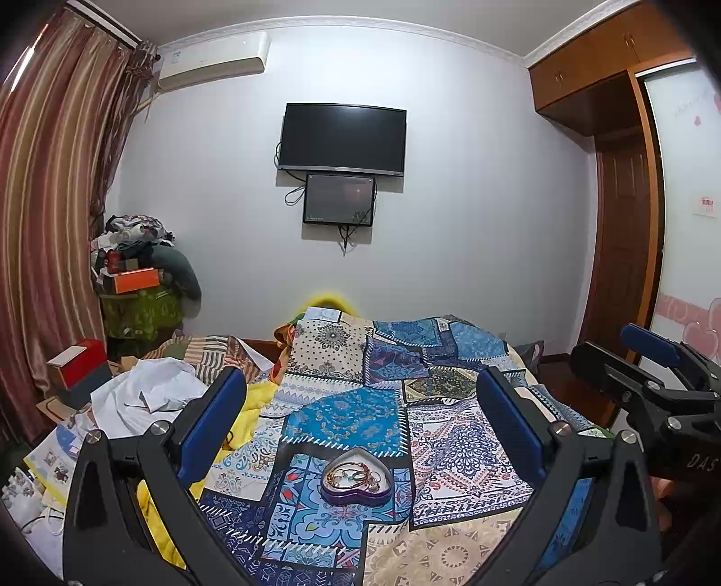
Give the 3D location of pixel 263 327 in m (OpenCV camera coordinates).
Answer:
(-0.635, 0.240, 1.705)

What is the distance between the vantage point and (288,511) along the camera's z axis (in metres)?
0.28

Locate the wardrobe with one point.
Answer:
[618, 226]

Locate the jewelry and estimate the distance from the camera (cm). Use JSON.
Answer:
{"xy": [353, 473], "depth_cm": 33.3}

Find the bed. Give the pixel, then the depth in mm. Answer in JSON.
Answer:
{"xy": [451, 451], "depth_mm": 365}

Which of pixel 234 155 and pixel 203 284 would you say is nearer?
pixel 234 155

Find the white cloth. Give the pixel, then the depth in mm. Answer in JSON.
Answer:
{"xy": [148, 397], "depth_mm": 563}

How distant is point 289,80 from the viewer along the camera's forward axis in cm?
136.7

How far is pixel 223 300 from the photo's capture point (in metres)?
1.64

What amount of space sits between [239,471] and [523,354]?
5.949 feet

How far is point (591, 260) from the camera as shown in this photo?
1.76 metres

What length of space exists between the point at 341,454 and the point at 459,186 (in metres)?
1.65

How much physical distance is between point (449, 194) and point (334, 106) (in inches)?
35.27

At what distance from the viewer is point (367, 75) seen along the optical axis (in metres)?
1.39

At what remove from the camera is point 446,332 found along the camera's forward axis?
1013mm

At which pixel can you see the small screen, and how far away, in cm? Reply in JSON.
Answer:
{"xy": [338, 199], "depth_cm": 149.6}

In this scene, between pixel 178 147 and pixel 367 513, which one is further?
pixel 178 147

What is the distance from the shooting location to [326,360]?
0.77 metres

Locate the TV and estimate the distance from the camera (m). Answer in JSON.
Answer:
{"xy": [342, 138], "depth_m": 1.424}

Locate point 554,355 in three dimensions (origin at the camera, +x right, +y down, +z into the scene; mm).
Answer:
(1674, 562, 1942)

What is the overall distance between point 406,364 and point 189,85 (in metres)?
2.26

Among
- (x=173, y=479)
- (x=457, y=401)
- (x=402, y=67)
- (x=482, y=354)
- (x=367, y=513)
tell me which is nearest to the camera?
(x=173, y=479)

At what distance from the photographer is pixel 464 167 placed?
1.57 m
